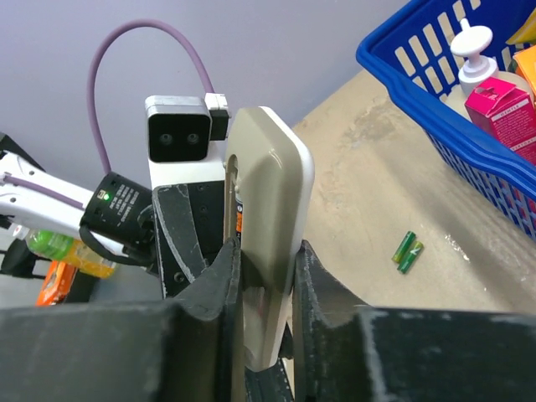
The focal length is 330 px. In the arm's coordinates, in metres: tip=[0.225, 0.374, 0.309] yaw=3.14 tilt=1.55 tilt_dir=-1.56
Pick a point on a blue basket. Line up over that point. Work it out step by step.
Blue basket: pixel (420, 29)
Where the gripper would land: (432, 368)
Error right in the image ≈ 0.111 m (measured in the arm's xy plane; from this camera angle, the point appears left of the landing spot)
Error up in the image ≈ 0.261 m
Image right, in the arm's axes = (cos(yaw), sin(yaw)) = (cos(3.14), sin(3.14)) = (-1.000, 0.002)
Image up, in the arm's axes = (-sin(yaw), cos(yaw)) = (-0.002, -1.000)
Move = error right × image right + error up × image up = 0.111 × (-1.000, 0.002) + 0.261 × (-0.002, -1.000) = (-0.112, -0.261) m
Target = tip + move = (0.225, 0.374) + (-0.112, -0.261) = (0.113, 0.113) m
Distance to move = √((-0.112)² + (-0.261)²) = 0.284 m
Lined up before the move (within 0.02 m)? 0.284 ≥ 0.02, so no
